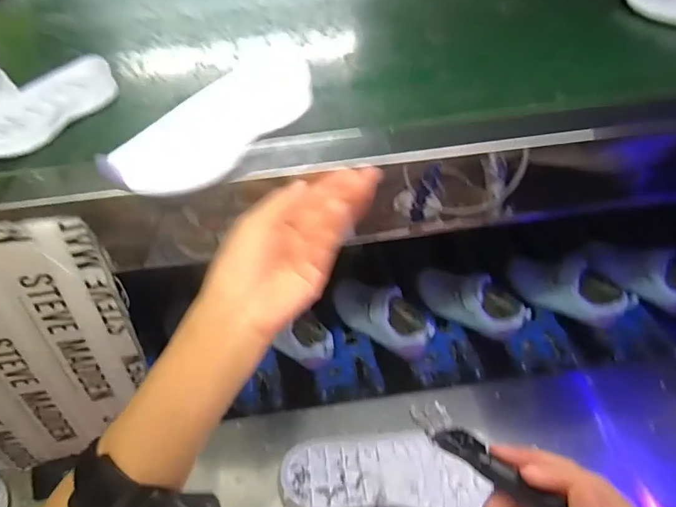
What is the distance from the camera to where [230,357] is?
27.4 cm

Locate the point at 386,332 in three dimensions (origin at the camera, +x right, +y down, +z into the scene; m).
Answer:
(0.065, 0.111, 0.653)

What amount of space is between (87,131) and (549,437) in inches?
23.99

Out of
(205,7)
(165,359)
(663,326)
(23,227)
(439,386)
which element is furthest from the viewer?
(663,326)

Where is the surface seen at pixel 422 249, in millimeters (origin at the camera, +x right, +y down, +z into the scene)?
(143, -6, 826)

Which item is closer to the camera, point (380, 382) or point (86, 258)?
point (86, 258)

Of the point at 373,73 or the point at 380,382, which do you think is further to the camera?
the point at 380,382

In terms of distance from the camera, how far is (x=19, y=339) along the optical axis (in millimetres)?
387

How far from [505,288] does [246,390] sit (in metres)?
0.429

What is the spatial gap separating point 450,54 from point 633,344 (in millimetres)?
489

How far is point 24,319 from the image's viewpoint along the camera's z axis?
0.374 m

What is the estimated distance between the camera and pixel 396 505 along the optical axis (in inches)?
19.67

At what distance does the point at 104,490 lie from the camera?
0.838ft

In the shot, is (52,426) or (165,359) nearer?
(165,359)

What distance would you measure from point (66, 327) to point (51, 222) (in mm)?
112

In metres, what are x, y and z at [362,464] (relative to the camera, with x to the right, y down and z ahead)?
(0.026, 0.242, 0.527)

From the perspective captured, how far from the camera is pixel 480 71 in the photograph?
1.559ft

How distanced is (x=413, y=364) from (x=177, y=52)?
1.651ft

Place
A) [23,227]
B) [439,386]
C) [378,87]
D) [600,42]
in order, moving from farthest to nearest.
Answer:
[439,386] > [600,42] > [378,87] > [23,227]

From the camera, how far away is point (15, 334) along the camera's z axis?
38.2 centimetres

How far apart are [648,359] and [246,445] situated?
55.3 centimetres

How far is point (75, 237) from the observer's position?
33.7cm

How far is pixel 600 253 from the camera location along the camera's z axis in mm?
802
